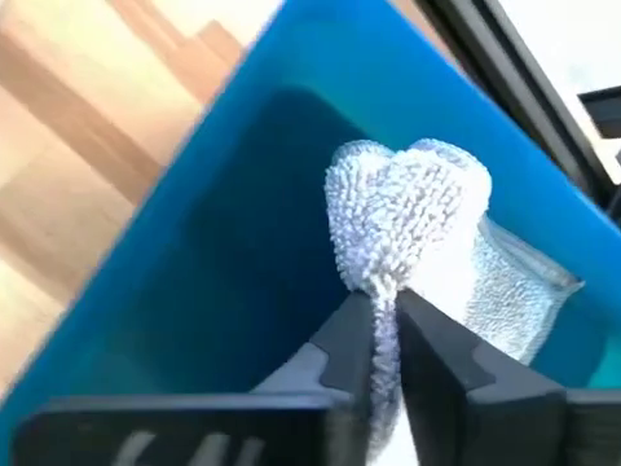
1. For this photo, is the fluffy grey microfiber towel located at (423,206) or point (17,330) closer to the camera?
the fluffy grey microfiber towel located at (423,206)
